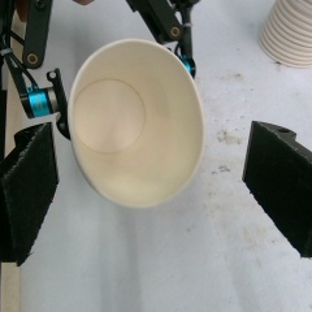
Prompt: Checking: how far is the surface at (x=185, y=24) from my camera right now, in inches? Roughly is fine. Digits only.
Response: 7

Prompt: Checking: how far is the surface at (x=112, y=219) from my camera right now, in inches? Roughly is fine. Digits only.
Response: 8

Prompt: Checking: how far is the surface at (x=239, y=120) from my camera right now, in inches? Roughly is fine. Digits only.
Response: 10

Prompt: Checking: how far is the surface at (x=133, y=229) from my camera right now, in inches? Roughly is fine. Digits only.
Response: 8

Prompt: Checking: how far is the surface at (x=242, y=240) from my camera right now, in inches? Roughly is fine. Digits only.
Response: 8

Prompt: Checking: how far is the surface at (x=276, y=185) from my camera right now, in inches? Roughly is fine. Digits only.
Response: 4

